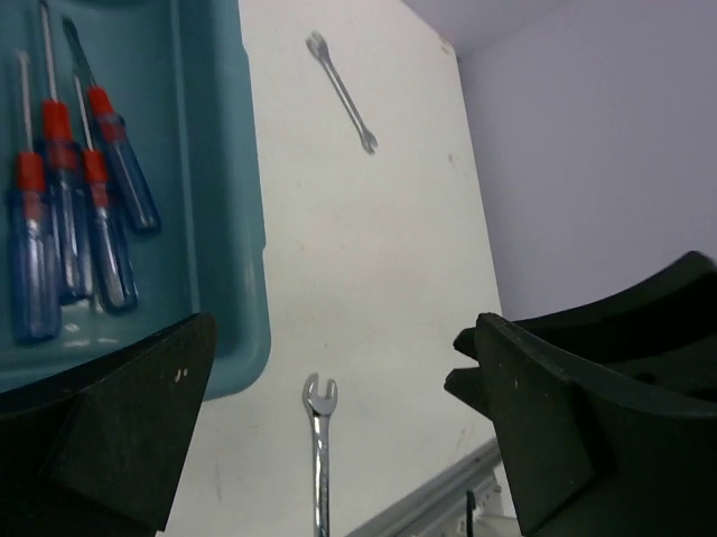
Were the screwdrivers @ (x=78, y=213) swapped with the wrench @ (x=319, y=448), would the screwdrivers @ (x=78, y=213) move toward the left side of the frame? No
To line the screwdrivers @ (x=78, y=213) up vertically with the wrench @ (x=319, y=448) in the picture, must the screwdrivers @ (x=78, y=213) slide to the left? No
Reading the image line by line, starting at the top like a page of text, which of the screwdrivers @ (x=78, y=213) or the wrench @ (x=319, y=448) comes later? The wrench
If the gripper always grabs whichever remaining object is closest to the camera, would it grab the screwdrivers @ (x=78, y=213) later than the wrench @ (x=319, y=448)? No
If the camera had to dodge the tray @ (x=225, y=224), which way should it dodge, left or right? Right
